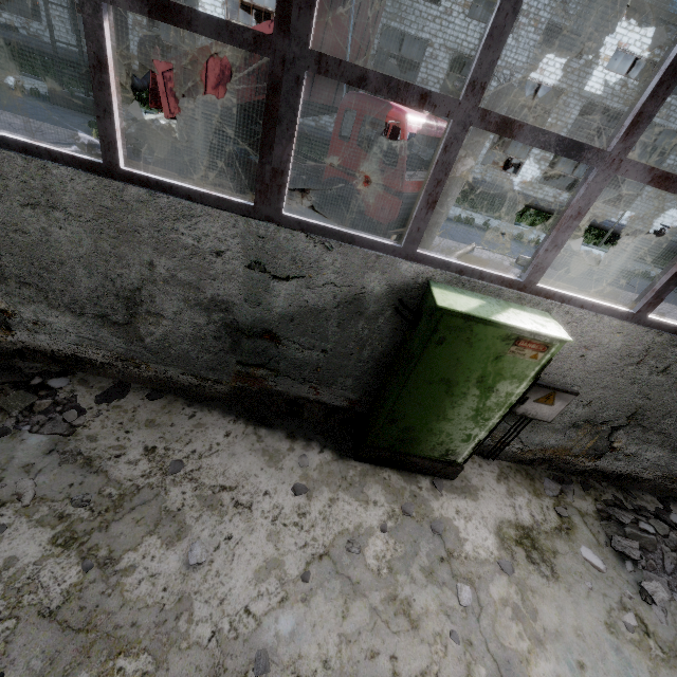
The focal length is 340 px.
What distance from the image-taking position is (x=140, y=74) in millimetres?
17141

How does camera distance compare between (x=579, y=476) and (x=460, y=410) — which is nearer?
(x=460, y=410)

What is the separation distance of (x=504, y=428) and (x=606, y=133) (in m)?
38.4

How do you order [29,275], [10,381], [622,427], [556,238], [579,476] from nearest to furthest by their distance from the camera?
[556,238] → [29,275] → [10,381] → [622,427] → [579,476]

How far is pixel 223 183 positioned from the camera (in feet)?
36.2

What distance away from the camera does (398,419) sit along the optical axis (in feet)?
13.0

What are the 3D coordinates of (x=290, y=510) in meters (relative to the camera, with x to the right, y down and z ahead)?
(-0.53, 1.90, 3.74)

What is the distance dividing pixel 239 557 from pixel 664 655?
460cm

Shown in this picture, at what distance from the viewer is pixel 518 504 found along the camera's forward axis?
4.59m

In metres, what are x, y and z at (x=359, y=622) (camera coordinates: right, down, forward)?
(0.19, 2.62, 3.12)

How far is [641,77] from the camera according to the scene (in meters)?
27.7

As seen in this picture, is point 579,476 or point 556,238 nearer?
point 556,238

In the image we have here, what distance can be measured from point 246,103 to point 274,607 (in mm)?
11211

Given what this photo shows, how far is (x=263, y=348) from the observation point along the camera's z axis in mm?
4012

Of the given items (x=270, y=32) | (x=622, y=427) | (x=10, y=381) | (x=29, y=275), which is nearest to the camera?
(x=29, y=275)

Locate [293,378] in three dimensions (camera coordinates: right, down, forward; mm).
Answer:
(-569, 502, 4281)

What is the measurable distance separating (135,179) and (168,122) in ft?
42.0

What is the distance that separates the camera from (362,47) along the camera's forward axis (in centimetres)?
938

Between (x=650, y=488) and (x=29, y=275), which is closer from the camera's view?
(x=29, y=275)

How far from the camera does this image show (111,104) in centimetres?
265

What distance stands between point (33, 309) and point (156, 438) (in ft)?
6.55

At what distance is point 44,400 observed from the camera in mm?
3969

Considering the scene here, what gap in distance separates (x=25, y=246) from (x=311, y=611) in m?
4.46
